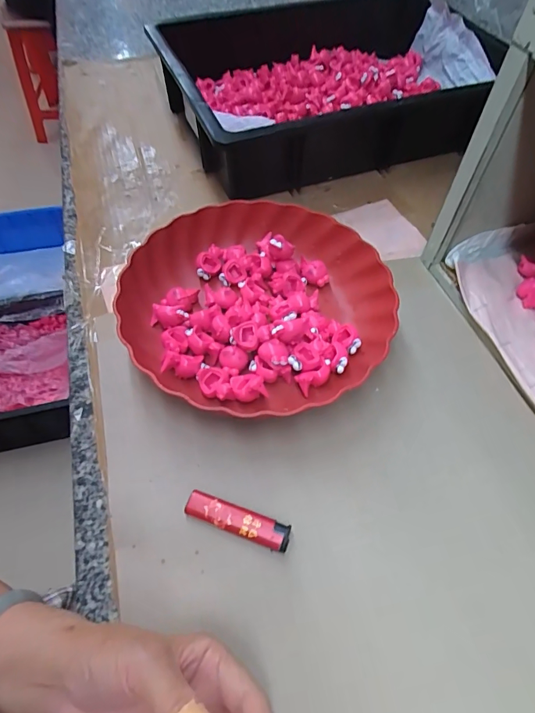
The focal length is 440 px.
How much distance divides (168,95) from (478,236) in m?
0.457

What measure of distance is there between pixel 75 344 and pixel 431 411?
33.7cm

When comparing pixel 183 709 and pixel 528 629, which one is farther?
pixel 528 629

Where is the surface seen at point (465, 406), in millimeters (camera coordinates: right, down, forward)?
(176, 44, 387)

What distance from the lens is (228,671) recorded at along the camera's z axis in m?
0.238

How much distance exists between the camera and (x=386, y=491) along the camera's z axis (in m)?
0.349

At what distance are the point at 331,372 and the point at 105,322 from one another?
0.223 m

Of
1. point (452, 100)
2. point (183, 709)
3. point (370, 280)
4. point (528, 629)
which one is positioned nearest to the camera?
point (183, 709)

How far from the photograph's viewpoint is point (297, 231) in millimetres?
482

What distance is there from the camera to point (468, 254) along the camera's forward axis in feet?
1.524

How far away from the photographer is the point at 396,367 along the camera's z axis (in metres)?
0.403

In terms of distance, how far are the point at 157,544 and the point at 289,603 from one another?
101 millimetres

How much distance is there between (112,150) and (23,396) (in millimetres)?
803

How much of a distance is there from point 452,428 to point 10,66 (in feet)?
7.474

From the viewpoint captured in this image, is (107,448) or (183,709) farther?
(107,448)

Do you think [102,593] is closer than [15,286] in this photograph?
Yes

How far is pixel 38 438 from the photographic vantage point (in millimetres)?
1121

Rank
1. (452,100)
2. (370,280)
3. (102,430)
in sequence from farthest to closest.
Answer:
(452,100)
(370,280)
(102,430)

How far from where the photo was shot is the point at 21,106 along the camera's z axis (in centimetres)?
195.5

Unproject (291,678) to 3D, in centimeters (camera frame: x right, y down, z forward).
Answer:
(1.5, 20.1, 27.2)

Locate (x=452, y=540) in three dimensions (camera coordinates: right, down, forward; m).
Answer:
(0.139, 0.138, 0.328)

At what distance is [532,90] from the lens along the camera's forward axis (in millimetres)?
336

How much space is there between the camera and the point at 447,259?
45.4 centimetres
